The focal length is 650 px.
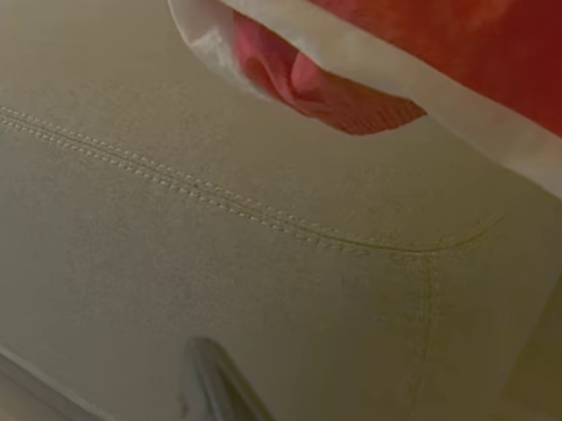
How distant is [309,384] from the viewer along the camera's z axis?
1.250 feet

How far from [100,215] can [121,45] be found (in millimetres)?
142

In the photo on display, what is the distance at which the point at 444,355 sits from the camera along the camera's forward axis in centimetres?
38.5

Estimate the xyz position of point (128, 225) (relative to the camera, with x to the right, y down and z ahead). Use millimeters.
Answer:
(-93, 8, 399)

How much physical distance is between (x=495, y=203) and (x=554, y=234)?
0.086 m

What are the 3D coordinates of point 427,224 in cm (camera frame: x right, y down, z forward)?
(7.3, 0.9, 38.3)

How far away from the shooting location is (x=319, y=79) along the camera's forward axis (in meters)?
0.243

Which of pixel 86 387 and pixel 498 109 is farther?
pixel 86 387

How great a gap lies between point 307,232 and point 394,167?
2.55 inches

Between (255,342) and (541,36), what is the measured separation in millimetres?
222

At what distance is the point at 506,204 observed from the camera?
16.52 inches

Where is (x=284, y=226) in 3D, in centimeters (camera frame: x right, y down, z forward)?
(0.1, 0.9, 37.2)

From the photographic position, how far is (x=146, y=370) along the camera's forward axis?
433 millimetres

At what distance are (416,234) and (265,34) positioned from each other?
0.166 metres

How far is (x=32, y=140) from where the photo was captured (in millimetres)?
424

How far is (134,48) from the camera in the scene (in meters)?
0.472

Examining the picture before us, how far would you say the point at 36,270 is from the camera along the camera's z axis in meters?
0.449

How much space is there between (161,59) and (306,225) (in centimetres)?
17.1

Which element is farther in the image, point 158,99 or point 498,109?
point 158,99

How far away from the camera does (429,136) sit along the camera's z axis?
42.4 cm
